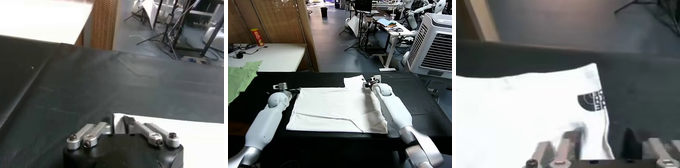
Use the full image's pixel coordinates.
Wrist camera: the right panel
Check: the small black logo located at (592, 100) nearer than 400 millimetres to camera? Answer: Yes.
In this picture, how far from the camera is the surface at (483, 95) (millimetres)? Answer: 278 millimetres.
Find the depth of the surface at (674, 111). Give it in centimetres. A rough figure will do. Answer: 24 centimetres.
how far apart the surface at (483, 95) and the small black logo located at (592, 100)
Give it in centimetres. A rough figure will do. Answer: 12 centimetres.
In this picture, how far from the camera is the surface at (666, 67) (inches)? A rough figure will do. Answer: 11 inches.
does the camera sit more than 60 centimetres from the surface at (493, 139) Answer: No.
